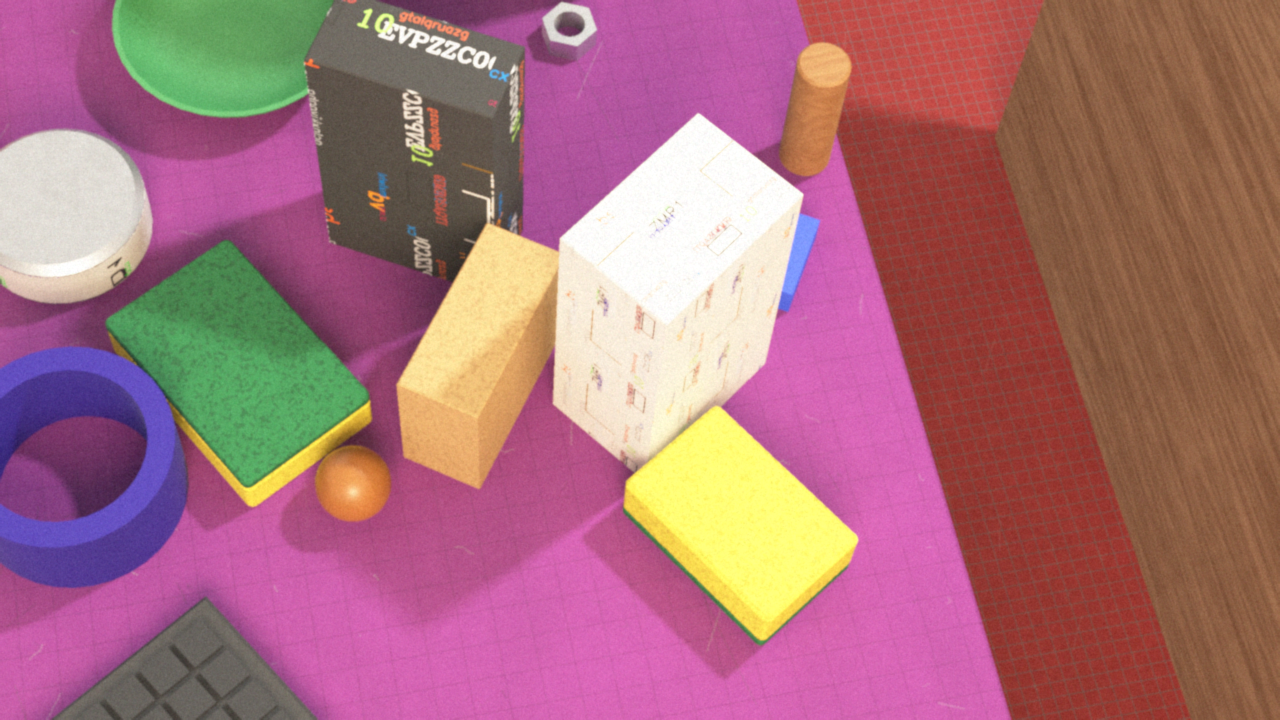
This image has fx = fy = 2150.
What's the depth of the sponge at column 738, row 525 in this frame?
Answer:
around 98.8 cm
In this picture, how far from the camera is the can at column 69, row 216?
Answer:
around 104.3 cm
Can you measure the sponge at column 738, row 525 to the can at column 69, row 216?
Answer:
around 35.7 cm
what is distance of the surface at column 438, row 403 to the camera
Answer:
around 96.2 cm
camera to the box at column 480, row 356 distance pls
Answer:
around 97.1 cm
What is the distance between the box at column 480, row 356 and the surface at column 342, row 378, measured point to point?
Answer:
around 8.4 cm
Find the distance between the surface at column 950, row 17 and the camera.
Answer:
around 196.2 cm
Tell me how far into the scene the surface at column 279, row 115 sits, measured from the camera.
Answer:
around 111.9 cm
